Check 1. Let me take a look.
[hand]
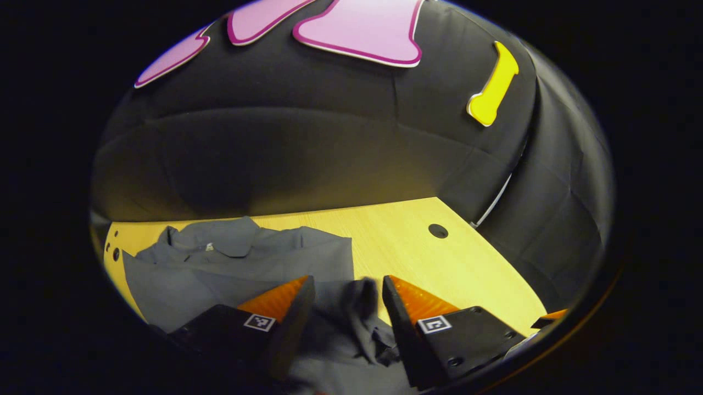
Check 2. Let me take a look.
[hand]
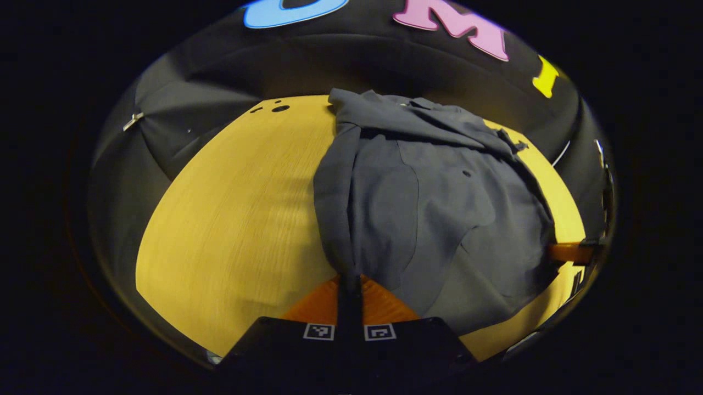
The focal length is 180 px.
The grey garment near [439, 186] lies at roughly 21.3 centimetres from the camera.
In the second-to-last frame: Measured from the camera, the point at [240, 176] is 20.7 centimetres away.
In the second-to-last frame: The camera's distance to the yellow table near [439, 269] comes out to 28.9 centimetres.
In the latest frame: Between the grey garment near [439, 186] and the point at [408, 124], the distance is 16.1 centimetres.
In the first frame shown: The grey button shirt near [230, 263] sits 20.3 centimetres from the camera.
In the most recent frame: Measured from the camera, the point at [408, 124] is 28.8 centimetres away.
